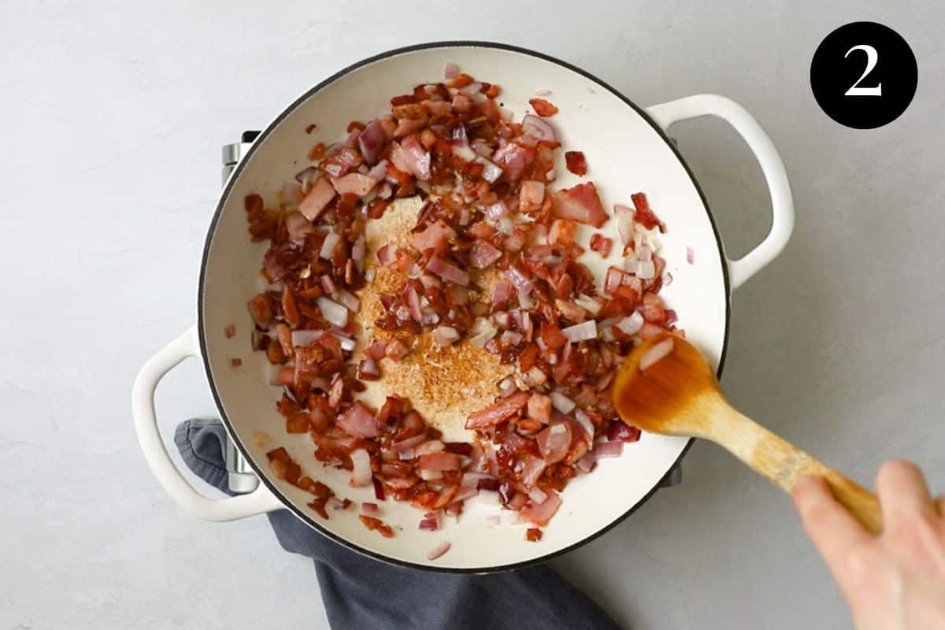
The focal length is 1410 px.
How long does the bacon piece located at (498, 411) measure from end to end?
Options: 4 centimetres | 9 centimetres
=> 4 centimetres
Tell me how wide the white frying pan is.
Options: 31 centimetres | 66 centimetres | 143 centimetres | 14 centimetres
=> 31 centimetres
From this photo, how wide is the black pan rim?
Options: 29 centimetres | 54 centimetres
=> 29 centimetres
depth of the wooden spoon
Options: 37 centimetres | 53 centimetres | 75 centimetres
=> 75 centimetres
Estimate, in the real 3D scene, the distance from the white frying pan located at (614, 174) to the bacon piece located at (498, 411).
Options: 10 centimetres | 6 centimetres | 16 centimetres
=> 16 centimetres
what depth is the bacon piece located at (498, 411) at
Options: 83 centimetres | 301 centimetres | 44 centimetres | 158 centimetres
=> 83 centimetres
